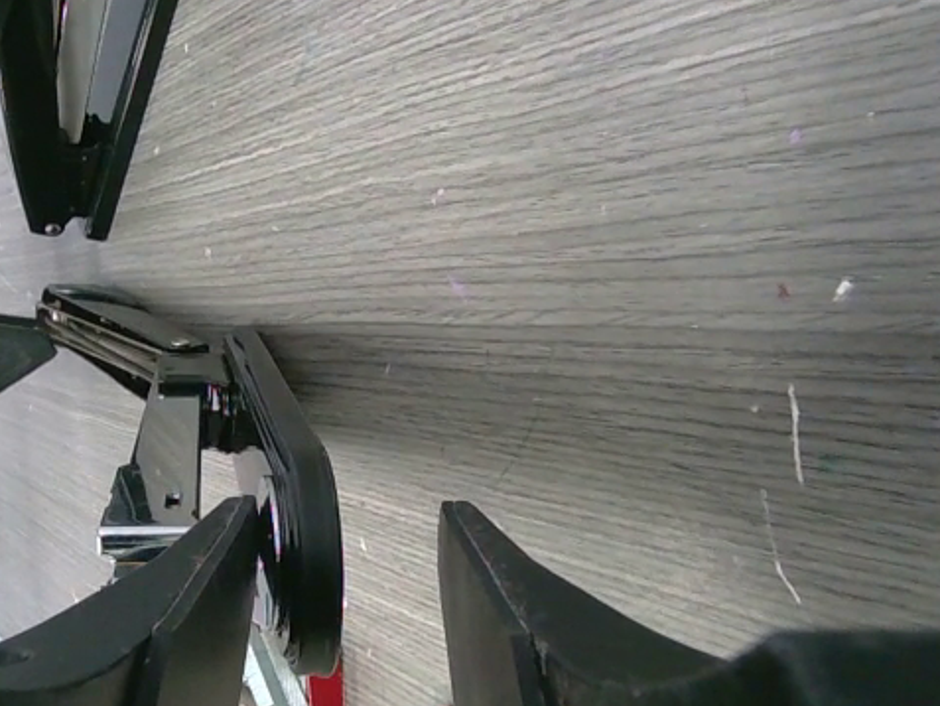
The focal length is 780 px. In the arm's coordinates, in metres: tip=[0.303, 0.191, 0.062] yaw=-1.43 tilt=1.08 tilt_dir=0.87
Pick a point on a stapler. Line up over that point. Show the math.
Stapler: at (73, 16)
Going straight down, the gripper lands at: (346, 513)
Error right in the image: about -0.171 m
Error up in the image: about 0.139 m
Image right, in the arm's axes = (cos(yaw), sin(yaw)) = (cos(-1.43), sin(-1.43)) = (0.140, -0.990)
Image up, in the arm's axes = (-sin(yaw), cos(yaw)) = (0.990, 0.140)
Move = error right * image right + error up * image up = -0.171 * (0.140, -0.990) + 0.139 * (0.990, 0.140) = (0.114, 0.189) m
New position = tip + move = (0.303, 0.191) + (0.114, 0.189) = (0.417, 0.380) m
Length of the move = sqrt(0.114^2 + 0.189^2) = 0.221 m
Already lined up (within 0.02 m)? 0.221 >= 0.02, so no
